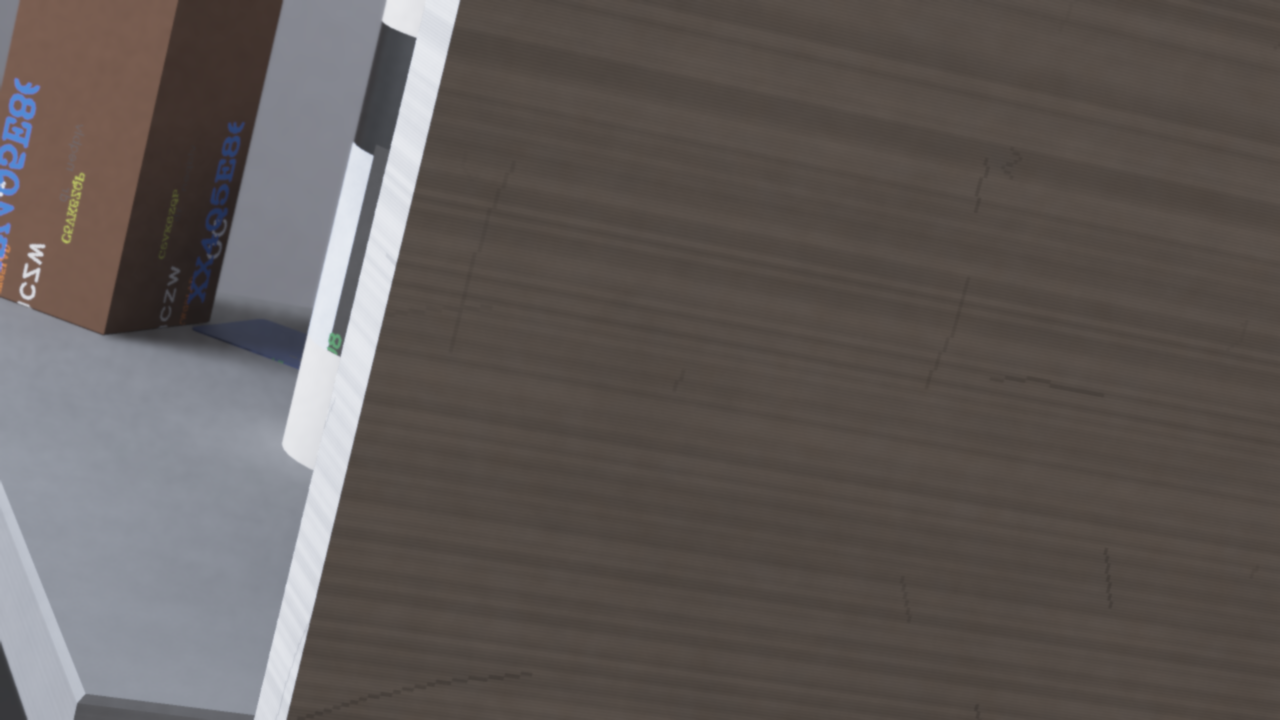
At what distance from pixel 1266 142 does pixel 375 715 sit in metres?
0.20

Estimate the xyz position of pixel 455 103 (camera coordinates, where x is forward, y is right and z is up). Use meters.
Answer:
(0.529, -0.032, 0.044)

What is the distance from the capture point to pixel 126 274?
114.0cm

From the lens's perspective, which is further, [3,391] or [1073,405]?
[3,391]

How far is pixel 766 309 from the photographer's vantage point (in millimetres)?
558

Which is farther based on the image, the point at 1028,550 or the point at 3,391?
the point at 3,391

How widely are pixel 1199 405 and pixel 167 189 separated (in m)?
0.63

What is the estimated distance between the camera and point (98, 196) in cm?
113.5

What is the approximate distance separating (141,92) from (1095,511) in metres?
0.61

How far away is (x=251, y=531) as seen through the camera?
940 mm

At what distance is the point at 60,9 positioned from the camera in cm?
113.6

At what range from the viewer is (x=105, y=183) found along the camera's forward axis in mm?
1134

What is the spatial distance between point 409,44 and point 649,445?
0.47 meters

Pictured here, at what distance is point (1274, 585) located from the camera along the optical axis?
60.9cm

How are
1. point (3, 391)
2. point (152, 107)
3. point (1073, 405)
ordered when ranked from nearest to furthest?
point (1073, 405), point (3, 391), point (152, 107)

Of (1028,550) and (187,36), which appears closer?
(1028,550)

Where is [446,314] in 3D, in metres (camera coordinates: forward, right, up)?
(0.539, -0.034, 0.008)

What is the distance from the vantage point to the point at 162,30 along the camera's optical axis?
1.12 metres

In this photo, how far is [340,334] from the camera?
1.02 meters

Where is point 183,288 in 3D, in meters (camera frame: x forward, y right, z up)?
(1.180, -0.176, 0.028)

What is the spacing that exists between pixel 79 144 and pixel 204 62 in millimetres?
56

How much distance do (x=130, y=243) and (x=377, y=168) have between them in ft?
0.54

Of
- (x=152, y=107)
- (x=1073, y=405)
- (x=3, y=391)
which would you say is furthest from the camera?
(x=152, y=107)
